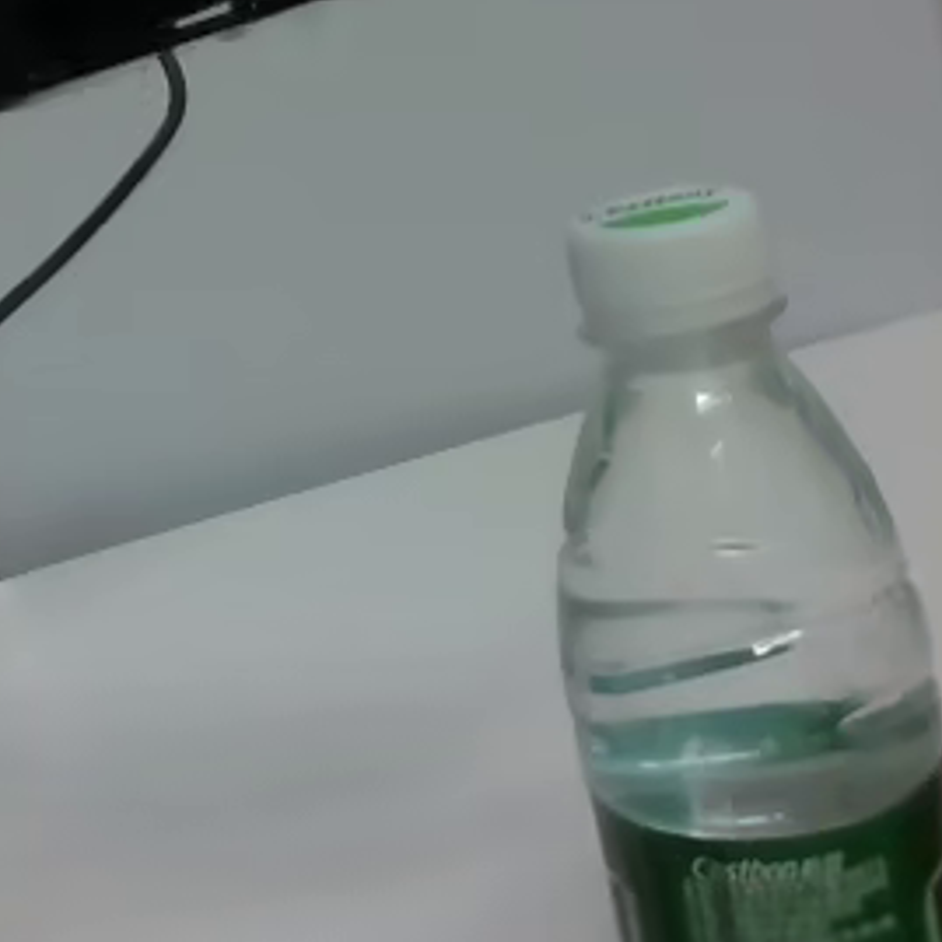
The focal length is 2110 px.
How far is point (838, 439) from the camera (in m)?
0.35
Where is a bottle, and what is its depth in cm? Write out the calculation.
Position in the image: (747, 639)
Endpoints: (560, 640), (910, 585)
Apparent span = √((910 - 560)² + (640 - 585)²) = 354 px
Physical span ≈ 5.7 cm
Distance from the camera = focal length × physical span / apparent span = 2110 × 5.7 / 354 = 34.0 cm
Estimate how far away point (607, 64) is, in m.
0.79
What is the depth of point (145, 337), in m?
0.77
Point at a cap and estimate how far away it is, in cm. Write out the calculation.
Position in the image: (667, 264)
Endpoints: (576, 281), (764, 244)
Apparent span = √((764 - 576)² + (281 - 244)²) = 192 px
Physical span ≈ 3.0 cm
Distance from the camera = focal length × physical span / apparent span = 2110 × 3.0 / 192 = 33.0 cm
